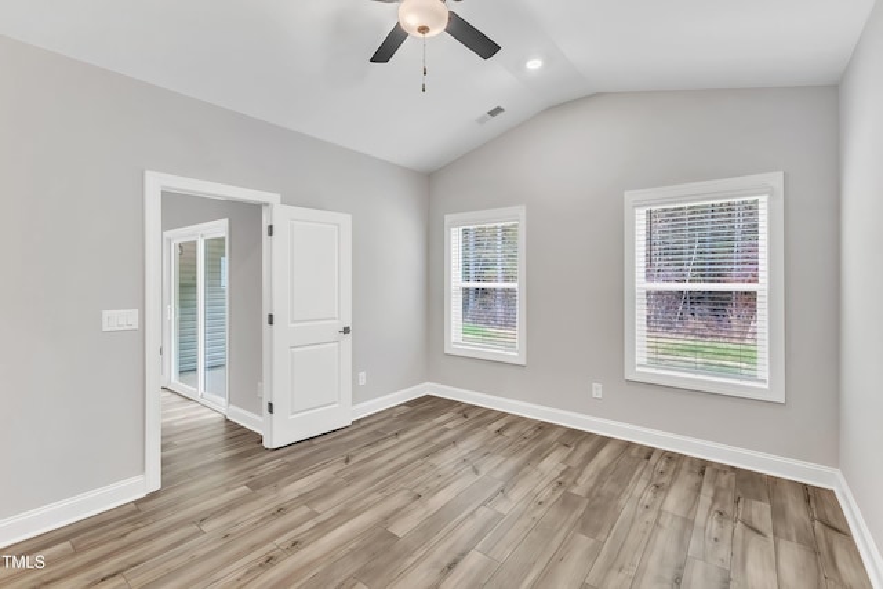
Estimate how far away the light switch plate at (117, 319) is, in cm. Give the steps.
Edge pixels: (101, 321), (139, 319)
True span ~ 24.7 cm
Span in pixels = sqrt((139 - 101)**2 + (321 - 319)**2) = 38 px
Focal length ~ 400 px
Depth = focal length * true span / span in pixels = 400 * 24.7 / 38 = 260.0 cm
